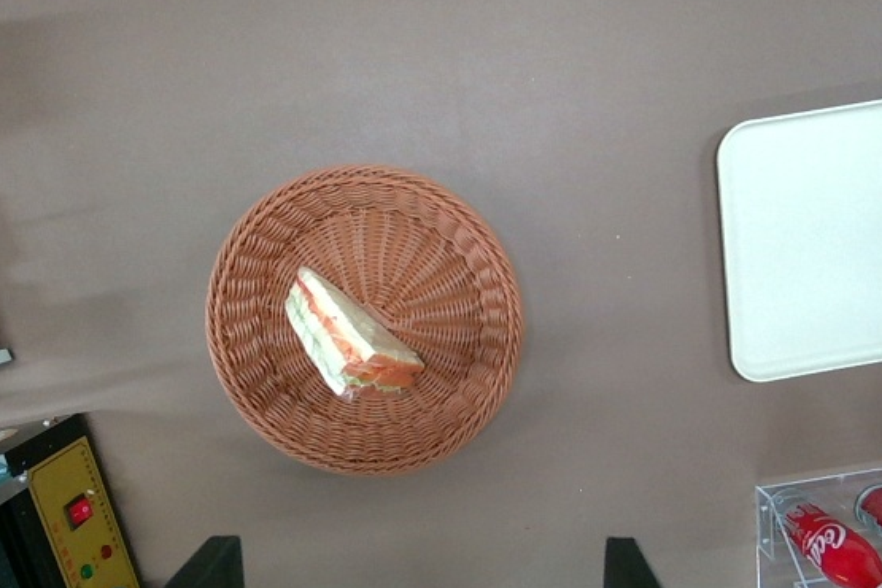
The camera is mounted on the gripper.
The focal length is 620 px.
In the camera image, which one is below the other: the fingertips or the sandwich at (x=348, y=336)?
The fingertips
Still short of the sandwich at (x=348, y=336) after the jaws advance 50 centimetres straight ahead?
No
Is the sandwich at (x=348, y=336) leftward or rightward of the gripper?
Left
